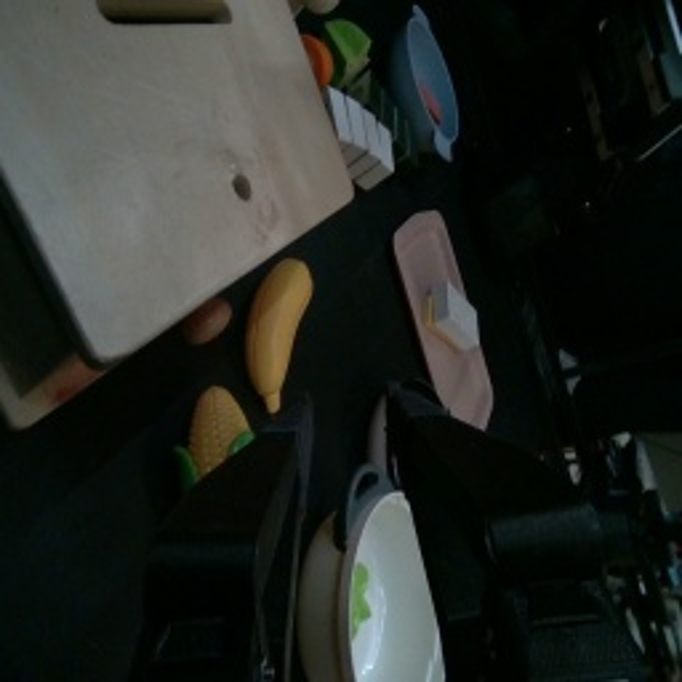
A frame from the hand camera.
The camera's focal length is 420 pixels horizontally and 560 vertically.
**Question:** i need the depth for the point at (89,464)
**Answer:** Roughly 19.0 centimeters

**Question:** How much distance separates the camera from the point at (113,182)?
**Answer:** Roughly 11.6 centimeters

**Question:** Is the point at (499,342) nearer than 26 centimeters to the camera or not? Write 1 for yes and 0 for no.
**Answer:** 0

